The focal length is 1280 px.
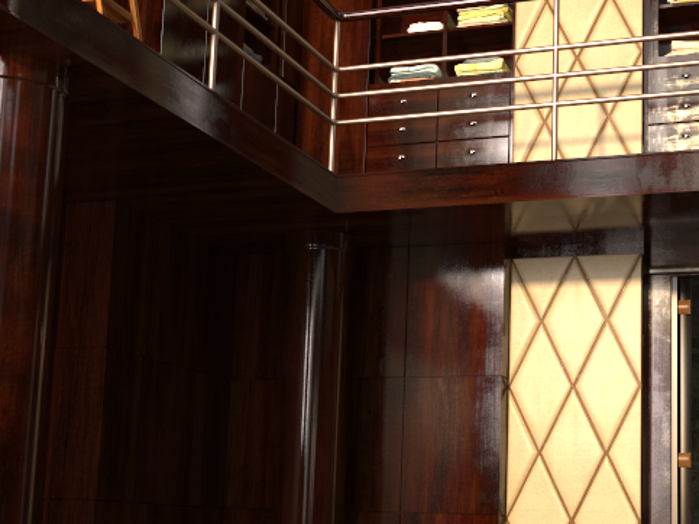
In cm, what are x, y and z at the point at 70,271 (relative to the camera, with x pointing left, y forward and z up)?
(114, 536, -4)

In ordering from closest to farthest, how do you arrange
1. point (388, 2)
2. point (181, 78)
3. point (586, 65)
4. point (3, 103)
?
point (3, 103)
point (181, 78)
point (586, 65)
point (388, 2)

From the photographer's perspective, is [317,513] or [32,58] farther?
[317,513]

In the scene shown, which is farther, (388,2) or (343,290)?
(388,2)

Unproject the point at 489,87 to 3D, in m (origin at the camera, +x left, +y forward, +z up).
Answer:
(-0.67, 6.12, 0.83)

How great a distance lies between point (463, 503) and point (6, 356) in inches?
102

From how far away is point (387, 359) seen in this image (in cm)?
586

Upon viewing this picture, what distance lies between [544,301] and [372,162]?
1.15 m

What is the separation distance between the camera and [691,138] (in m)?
5.68

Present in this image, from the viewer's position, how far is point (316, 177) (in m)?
5.23

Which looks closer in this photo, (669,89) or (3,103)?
(3,103)

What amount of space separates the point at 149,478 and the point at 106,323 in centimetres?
72

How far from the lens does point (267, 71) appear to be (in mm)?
4954

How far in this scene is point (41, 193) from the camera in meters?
3.73

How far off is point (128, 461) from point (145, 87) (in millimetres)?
1860

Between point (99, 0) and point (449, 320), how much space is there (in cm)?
207

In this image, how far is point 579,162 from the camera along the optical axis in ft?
16.5

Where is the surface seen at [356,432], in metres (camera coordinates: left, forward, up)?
(-0.03, 5.85, -0.78)

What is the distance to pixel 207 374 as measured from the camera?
235 inches

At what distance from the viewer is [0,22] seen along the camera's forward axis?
353 cm

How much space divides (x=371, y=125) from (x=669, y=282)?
1660mm

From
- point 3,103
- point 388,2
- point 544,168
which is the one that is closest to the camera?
point 3,103

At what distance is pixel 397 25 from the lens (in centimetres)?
671
